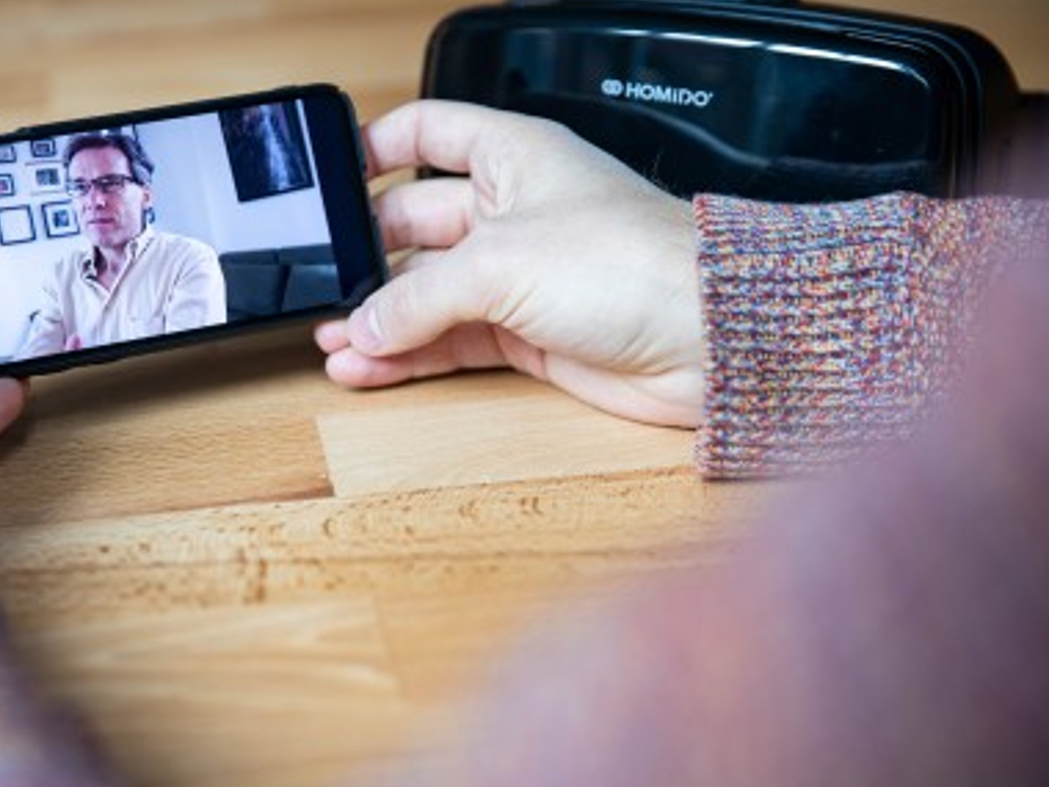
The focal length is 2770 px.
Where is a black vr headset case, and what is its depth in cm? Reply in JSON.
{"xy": [743, 86], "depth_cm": 92.8}
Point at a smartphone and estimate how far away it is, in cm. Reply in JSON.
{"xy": [133, 230], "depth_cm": 86.1}
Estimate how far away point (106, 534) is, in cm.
83.2
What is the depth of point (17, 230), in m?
0.854
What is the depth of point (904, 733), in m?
0.601
